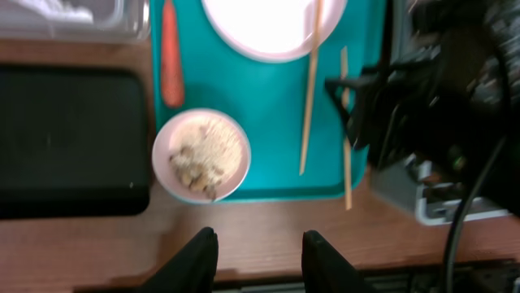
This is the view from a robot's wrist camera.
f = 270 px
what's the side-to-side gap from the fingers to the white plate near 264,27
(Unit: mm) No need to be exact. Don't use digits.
right: five millimetres

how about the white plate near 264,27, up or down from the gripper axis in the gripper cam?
up

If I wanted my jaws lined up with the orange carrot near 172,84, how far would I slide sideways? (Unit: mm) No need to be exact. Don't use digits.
left: one hundred eight millimetres

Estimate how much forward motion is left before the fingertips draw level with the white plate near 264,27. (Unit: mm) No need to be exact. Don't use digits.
three hundred eleven millimetres

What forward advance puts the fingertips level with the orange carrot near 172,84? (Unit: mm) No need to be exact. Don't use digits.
two hundred fifty-three millimetres

